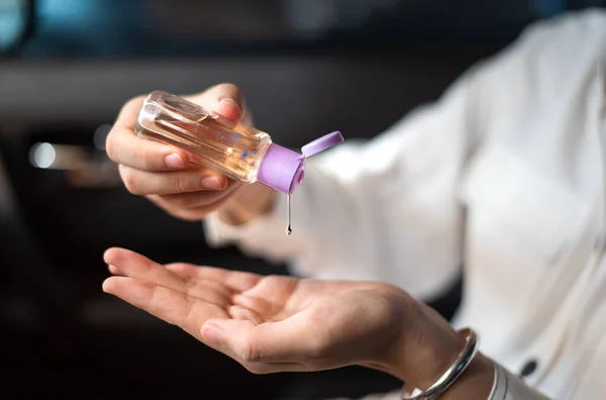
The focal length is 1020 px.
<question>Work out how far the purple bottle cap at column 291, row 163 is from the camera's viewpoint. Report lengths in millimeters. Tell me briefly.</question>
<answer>About 562 millimetres from the camera.</answer>
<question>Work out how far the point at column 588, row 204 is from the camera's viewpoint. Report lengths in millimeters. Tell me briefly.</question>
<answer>About 741 millimetres from the camera.</answer>
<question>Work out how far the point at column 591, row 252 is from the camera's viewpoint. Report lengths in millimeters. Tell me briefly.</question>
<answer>About 732 millimetres from the camera.</answer>
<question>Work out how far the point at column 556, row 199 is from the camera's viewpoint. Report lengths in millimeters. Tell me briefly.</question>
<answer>About 757 millimetres from the camera.</answer>
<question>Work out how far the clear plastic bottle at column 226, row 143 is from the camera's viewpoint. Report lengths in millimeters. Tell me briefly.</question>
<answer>About 578 millimetres from the camera.</answer>
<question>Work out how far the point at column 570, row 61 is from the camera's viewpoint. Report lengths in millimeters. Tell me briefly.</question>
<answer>About 799 millimetres from the camera.</answer>
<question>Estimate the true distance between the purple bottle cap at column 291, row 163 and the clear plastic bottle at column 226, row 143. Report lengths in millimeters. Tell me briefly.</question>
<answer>It's about 42 millimetres.</answer>
